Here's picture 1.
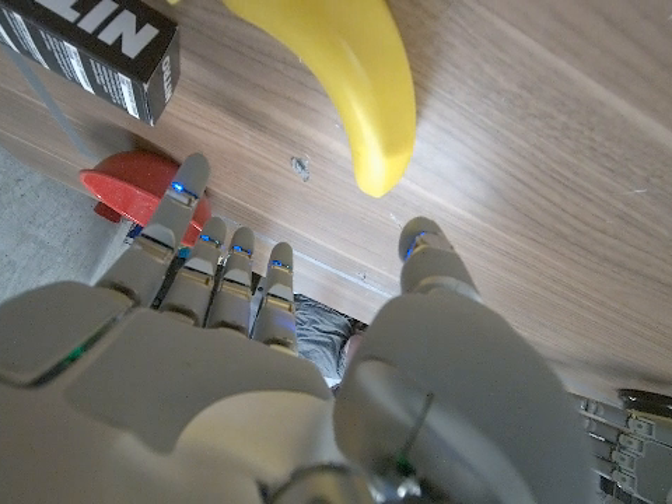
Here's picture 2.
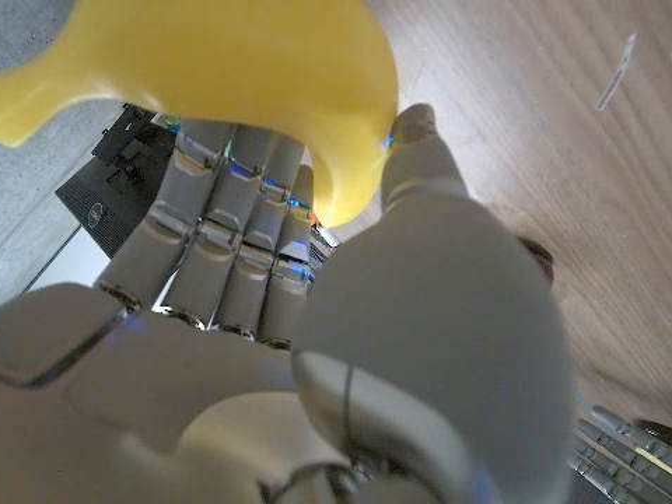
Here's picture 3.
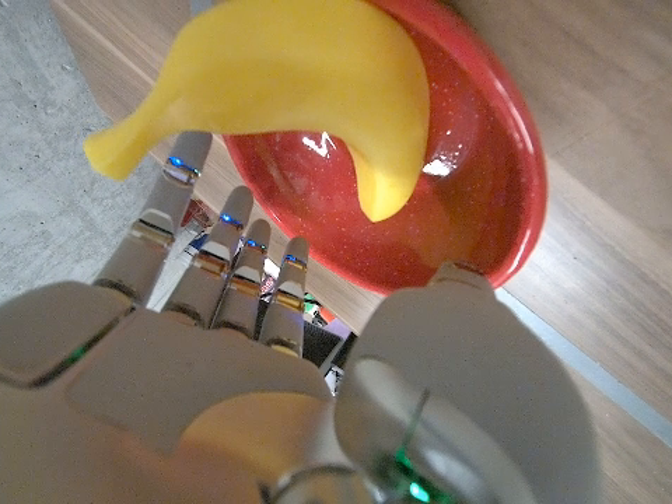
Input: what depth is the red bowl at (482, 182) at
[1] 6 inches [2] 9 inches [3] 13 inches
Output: 1
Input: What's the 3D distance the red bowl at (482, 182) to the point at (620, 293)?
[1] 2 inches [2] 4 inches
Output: 2
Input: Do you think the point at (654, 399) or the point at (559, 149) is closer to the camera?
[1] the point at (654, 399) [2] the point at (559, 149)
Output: 2
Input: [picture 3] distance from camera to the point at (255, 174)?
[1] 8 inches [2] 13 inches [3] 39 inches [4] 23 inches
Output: 1
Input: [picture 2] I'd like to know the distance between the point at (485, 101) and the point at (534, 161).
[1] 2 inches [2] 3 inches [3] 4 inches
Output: 1
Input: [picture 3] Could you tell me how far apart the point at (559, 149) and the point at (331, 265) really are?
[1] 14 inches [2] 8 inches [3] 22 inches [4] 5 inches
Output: 4
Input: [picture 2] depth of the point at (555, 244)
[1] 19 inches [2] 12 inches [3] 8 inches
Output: 2
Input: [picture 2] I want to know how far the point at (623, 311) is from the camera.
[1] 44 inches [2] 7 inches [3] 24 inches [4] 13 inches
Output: 4
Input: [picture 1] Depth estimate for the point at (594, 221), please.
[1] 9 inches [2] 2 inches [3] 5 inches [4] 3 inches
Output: 1
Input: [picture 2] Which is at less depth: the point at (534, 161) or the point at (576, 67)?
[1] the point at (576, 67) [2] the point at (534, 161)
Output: 1
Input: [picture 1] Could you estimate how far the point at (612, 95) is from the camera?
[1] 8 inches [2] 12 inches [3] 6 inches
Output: 3
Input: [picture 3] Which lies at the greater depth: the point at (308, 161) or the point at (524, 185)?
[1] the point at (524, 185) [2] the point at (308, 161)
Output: 2
